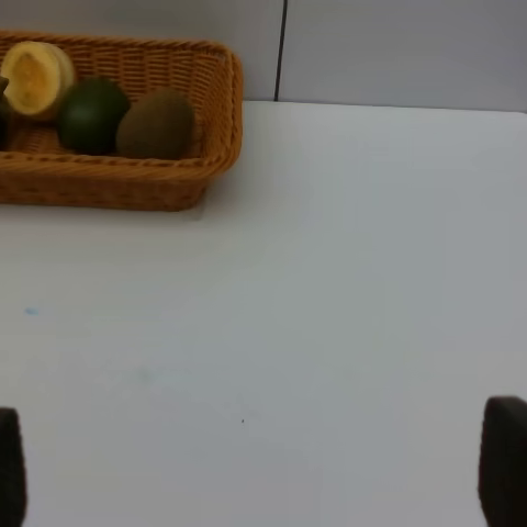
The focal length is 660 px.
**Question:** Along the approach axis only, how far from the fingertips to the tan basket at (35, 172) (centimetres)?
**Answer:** 37.3cm

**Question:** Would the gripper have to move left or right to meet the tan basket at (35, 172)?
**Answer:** Left

